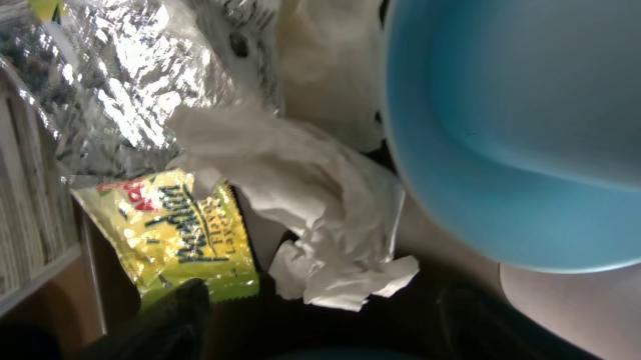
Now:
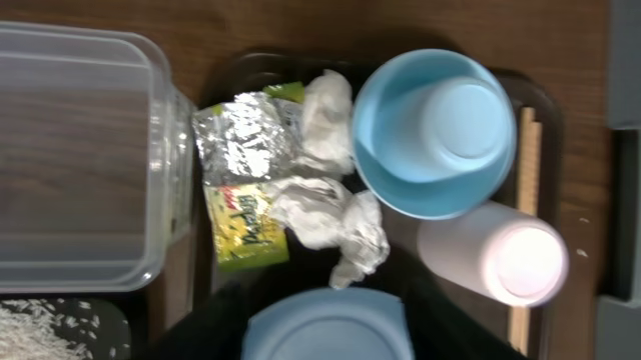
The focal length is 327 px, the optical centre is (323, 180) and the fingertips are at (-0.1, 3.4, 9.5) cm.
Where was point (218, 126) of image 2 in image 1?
[67, 47]
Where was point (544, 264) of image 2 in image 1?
out of view
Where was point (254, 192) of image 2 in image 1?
[184, 180]
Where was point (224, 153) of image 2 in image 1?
[105, 107]
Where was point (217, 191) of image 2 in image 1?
[105, 189]
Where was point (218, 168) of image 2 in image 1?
[98, 141]
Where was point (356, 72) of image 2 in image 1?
out of view
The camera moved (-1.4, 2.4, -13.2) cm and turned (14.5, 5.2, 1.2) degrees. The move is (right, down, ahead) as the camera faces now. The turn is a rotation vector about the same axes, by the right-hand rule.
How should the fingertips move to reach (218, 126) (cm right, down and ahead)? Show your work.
Same point in image 1: (67, 47)
Lens distortion: small
Corrected for the turn = (67, 47) rotated by (-14.5, -5.2, -1.2) degrees = (33, 135)
Shift in x = 33 - 218 = -185 px
Pixels from centre = 33 - 323 = -290 px
Depth = (focal length * move right - pixels from centre * move ahead) / shift = (327 * (-1.4) - (-290) * (-13.2)) / (-185) = (-457.8 - 3828) / (-185) = -4285.8 / (-185) = 23.2 cm
Right of the camera = (x - centre x) * depth / focal length = (218 - 323) * 23.2 / 327 = -7.4 cm
Down from the camera = (y - centre y) * depth / focal length = (126 - 180) * 23.2 / 327 = -3.8 cm
Offset = (right, down, depth) - fingertips = (-7.4, -3.8, 23.2) - (-0.1, 3.4, 9.5) = (-7.3, -7.2, 13.7) cm
If I closed now, would that point be between the fingertips? no
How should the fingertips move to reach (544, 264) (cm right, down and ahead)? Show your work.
Same point in image 1: out of view, so can't triangulate
Estimated depth ~ 19.8 cm
Right of the camera ~ 13.6 cm
Down from the camera ~ 5.2 cm
Offset = (right, down, depth) - fingertips = (13.6, 5.2, 19.8) - (-0.1, 3.4, 9.5) = (13.7, 1.8, 10.3) cm
If I closed now, would that point be between the fingertips? no
